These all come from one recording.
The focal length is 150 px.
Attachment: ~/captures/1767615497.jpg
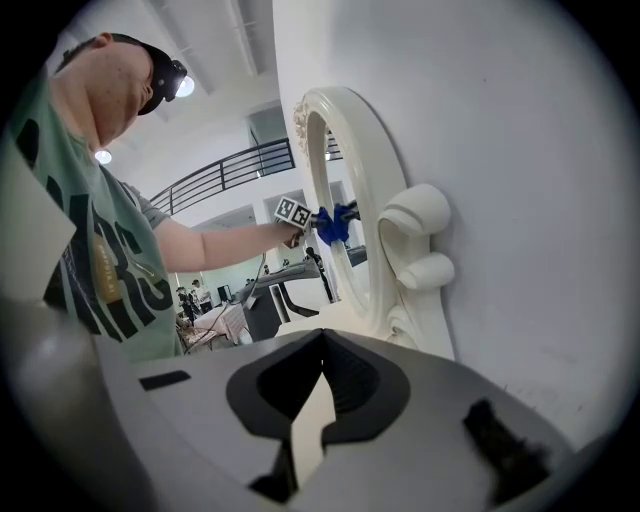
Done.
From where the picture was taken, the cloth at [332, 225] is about 53.8 cm away.
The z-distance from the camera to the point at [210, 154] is 281.1 cm.
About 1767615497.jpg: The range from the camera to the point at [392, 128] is 12.6 cm.
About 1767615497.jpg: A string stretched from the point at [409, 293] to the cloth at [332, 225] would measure 42.9 cm.
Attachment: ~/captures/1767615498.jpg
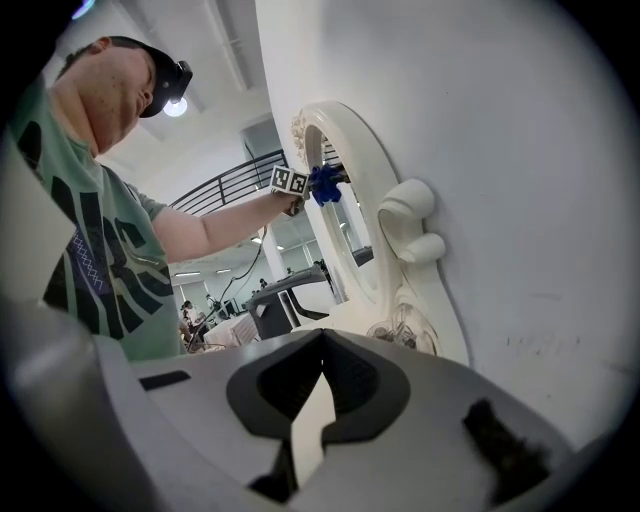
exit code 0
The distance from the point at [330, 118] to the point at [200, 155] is 483.9 cm.
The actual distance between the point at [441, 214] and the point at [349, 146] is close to 14.3 cm.
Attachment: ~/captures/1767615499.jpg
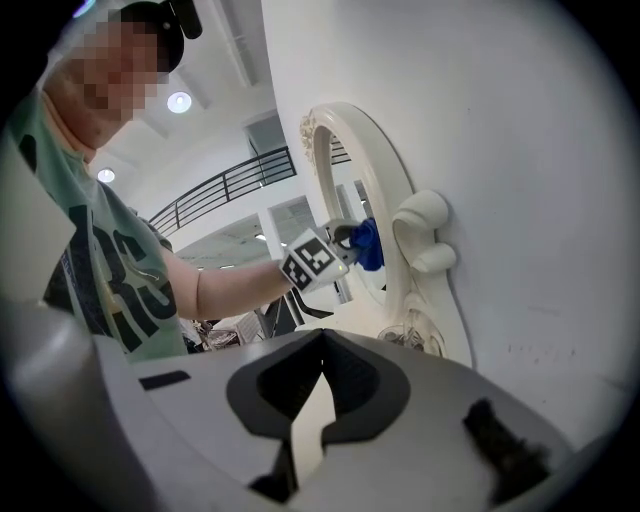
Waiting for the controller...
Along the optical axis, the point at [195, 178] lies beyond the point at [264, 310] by 188.3 cm.
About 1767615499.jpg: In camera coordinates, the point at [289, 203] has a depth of 294.7 cm.
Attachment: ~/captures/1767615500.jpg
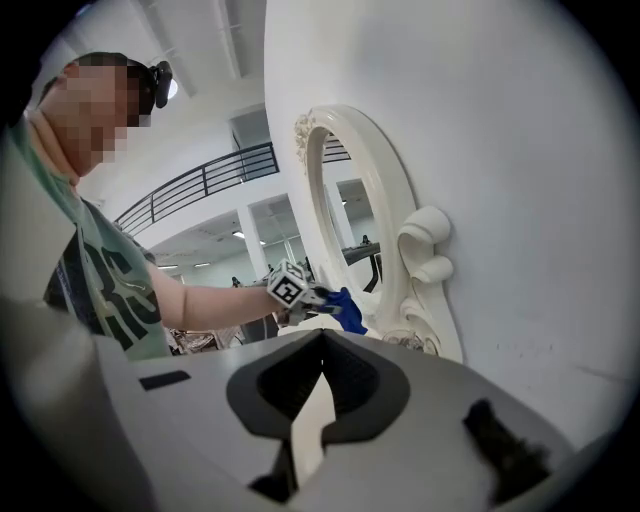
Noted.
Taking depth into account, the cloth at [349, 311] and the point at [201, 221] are 344.0 cm apart.
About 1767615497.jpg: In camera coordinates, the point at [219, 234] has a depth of 39.7 cm.
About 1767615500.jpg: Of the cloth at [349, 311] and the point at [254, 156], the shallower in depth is the cloth at [349, 311].
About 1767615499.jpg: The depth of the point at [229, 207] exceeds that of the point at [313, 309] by 177.2 cm.
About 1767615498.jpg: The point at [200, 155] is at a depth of 292.0 cm.
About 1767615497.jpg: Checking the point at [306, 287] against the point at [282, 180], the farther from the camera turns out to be the point at [282, 180].
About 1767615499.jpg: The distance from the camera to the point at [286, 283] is 30.8 cm.
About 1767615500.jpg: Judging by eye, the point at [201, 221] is 256.6 cm from the camera.
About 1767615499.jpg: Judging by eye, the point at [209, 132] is 288.3 cm from the camera.
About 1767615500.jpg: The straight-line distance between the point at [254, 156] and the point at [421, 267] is 382.3 cm.
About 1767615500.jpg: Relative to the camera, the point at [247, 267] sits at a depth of 442.6 cm.
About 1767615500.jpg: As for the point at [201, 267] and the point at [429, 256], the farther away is the point at [201, 267].
